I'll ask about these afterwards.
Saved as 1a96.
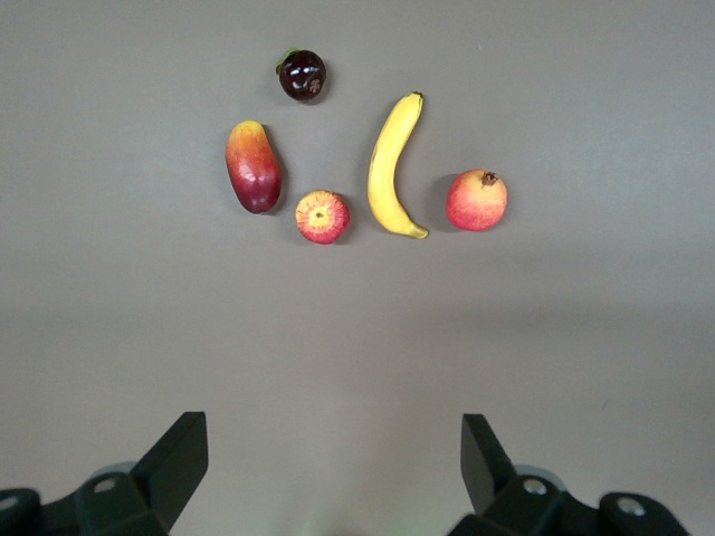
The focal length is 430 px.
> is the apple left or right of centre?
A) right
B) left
A
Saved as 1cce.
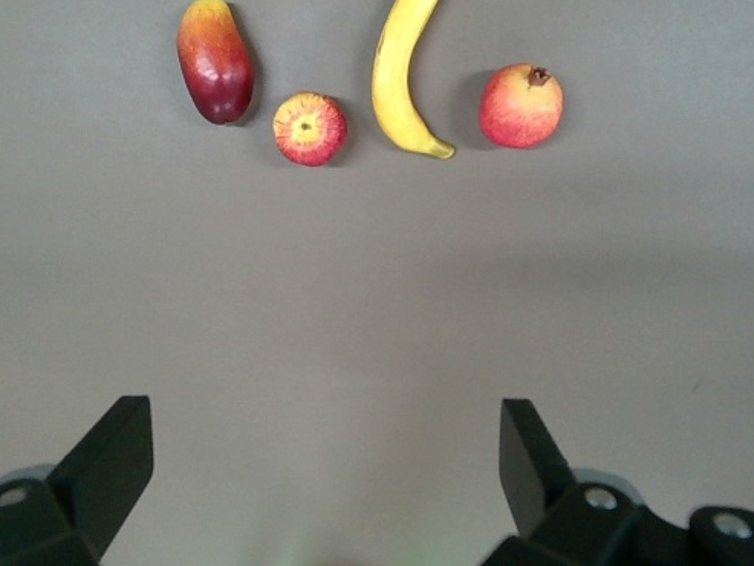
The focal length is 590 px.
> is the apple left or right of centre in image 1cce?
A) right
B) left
A
